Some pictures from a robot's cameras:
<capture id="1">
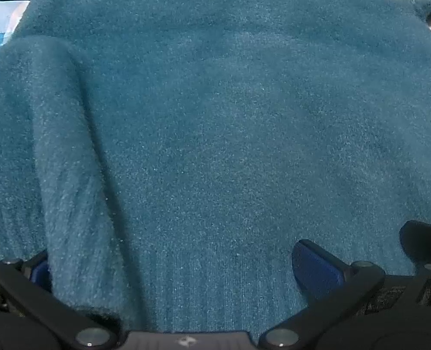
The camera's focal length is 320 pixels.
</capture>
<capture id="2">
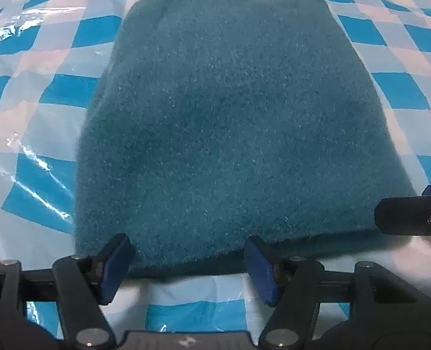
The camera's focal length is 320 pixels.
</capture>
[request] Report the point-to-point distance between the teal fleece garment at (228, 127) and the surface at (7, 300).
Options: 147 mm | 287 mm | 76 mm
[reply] 147 mm
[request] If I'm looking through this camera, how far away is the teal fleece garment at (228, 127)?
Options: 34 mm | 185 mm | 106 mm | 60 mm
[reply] 185 mm
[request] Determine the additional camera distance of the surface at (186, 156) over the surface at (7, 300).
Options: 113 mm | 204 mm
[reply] 113 mm
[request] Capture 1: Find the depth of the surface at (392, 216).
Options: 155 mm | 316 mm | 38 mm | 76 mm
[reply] 155 mm
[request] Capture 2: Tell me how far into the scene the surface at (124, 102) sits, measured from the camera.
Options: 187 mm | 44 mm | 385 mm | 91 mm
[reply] 187 mm
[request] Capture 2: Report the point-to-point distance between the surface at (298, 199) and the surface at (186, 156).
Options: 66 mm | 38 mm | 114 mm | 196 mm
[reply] 66 mm
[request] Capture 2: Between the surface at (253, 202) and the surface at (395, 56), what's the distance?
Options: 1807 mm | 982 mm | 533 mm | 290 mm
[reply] 290 mm
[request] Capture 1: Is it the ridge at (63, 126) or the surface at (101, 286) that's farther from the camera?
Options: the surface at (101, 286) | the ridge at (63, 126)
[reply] the ridge at (63, 126)
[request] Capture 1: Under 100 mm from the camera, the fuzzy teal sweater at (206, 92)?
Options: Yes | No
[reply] No
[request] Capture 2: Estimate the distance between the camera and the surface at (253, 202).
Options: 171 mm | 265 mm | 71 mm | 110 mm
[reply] 171 mm
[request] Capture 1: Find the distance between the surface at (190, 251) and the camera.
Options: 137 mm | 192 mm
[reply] 137 mm
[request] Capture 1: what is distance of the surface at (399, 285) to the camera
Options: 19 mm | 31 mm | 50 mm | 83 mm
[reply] 83 mm
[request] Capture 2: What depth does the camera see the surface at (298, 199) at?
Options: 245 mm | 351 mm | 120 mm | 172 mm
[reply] 172 mm
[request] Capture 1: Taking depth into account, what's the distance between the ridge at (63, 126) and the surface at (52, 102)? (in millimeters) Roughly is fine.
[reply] 20 mm
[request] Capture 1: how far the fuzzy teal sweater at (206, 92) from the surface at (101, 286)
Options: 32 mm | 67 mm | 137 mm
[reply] 137 mm
